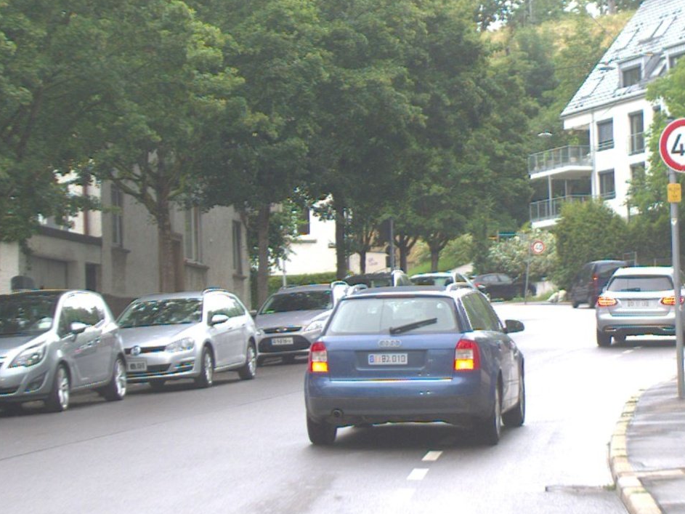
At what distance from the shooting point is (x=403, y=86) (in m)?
54.8

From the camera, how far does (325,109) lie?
52.1m

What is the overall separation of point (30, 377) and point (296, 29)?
1627 centimetres

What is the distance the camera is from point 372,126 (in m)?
59.1

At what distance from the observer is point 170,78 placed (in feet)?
133

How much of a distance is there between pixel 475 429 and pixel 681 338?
24.1 meters

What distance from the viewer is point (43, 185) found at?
131 feet

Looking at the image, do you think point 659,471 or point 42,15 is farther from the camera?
point 42,15

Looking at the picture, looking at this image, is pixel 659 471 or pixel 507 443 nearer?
pixel 659 471

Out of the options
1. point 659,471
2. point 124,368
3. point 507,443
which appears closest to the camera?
point 659,471

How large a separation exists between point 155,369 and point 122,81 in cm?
479

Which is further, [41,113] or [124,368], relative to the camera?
[41,113]

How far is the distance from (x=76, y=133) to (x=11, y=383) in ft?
35.9

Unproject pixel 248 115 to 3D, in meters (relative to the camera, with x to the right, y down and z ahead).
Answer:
(-1.73, -2.56, 45.53)

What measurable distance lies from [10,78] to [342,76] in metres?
13.7

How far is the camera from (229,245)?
62.4m

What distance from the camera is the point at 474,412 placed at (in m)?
21.2

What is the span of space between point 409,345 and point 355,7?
3220 cm

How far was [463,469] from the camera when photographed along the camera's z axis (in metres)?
19.5

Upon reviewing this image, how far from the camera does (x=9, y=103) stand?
37.2 meters

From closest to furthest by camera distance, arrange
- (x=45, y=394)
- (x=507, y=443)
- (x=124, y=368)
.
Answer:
(x=507, y=443)
(x=45, y=394)
(x=124, y=368)

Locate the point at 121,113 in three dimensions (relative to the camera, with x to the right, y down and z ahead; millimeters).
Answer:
(-3592, -2316, 40522)

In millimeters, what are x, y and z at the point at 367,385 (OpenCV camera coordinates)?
(215, 1086, 21183)
